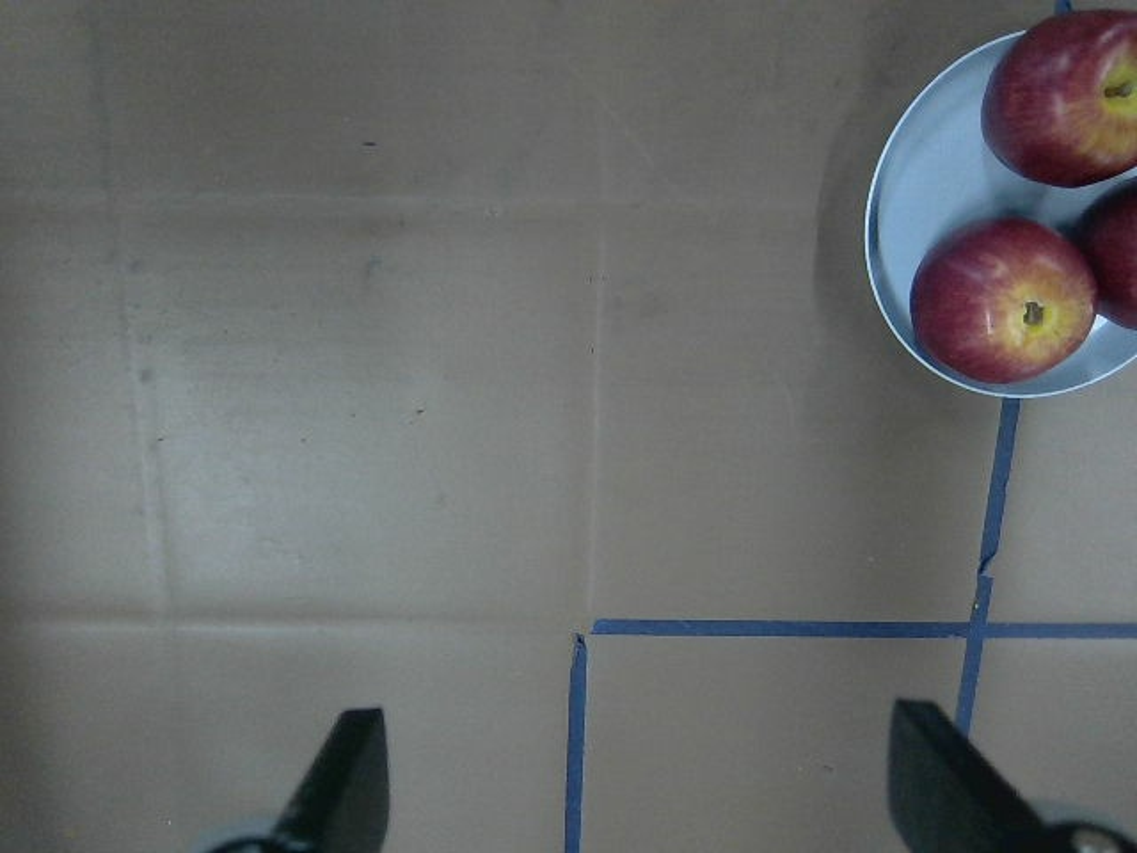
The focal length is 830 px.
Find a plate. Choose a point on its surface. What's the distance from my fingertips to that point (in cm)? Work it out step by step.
Where the fingertips would meet: at (633, 726), depth: about 16.0 cm
Plate: at (908, 196), depth: about 42.4 cm
Forward = object depth - fingertip depth = 42.4 - 16.0 = 26.4 cm
Right of the fingertips: about 16.2 cm
Down from the fingertips: about -17.8 cm
Distance = sqrt(forward^2 + right^2 + down^2) = sqrt(26.4^2 + 16.2^2 + (-17.8)^2) = 35.7 cm
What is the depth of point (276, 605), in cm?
47.8
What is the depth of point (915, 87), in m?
0.419
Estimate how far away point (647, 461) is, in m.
0.462
